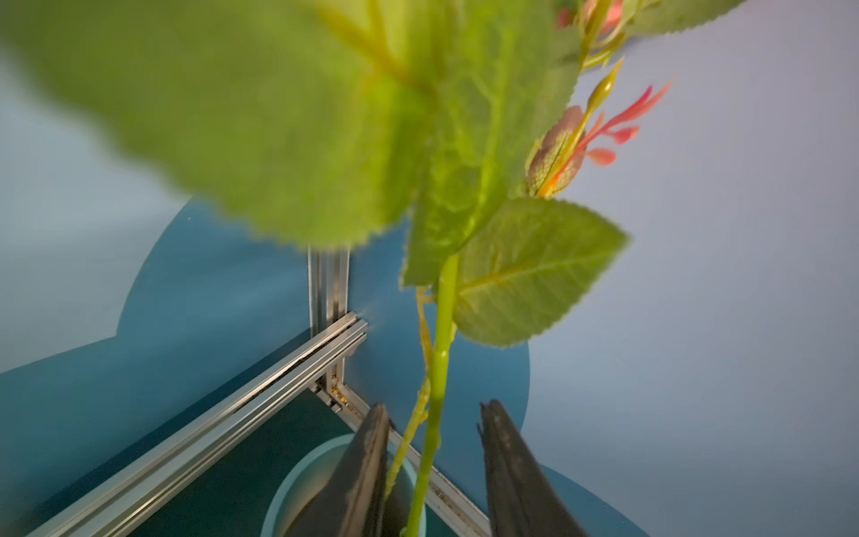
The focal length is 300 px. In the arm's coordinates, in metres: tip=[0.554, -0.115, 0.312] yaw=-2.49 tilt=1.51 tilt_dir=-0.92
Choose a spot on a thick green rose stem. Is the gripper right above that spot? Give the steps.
Thick green rose stem: at (440, 364)
Where the gripper would land: (445, 427)
Gap right in the picture ~ -0.006 m
Gap up in the picture ~ 0.002 m
Picture right, in the arm's axes = (cos(yaw), sin(yaw)) = (cos(-2.49), sin(-2.49)) = (-0.795, -0.606)
Picture up, in the arm's axes = (-sin(yaw), cos(yaw)) = (0.606, -0.795)
Move = gap right * picture right + gap up * picture up = -0.006 * (-0.795, -0.606) + 0.002 * (0.606, -0.795) = (0.006, 0.002) m
New position = tip + move = (0.554, -0.115) + (0.006, 0.002) = (0.560, -0.113) m
Distance to move = sqrt(0.006**2 + 0.002**2) = 0.006 m
Lined up (within 0.02 m)? 0.006 < 0.02, so yes
